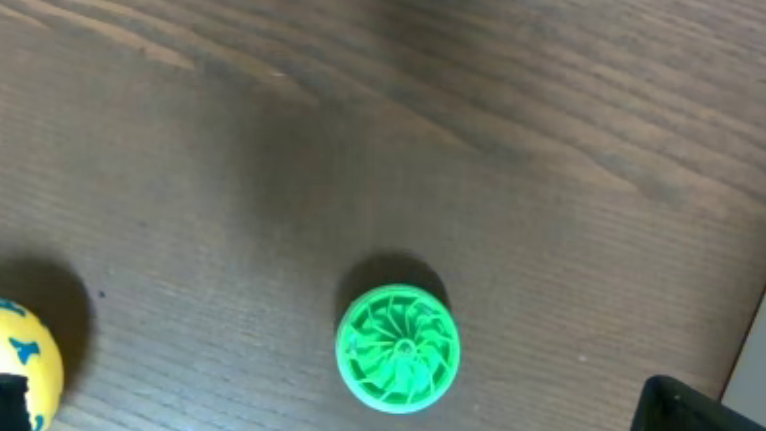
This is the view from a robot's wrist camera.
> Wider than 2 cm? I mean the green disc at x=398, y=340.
yes
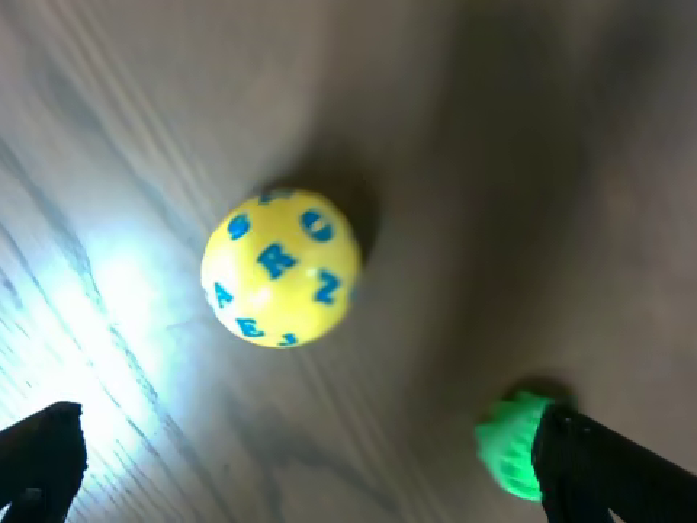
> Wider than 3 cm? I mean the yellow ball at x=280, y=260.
yes
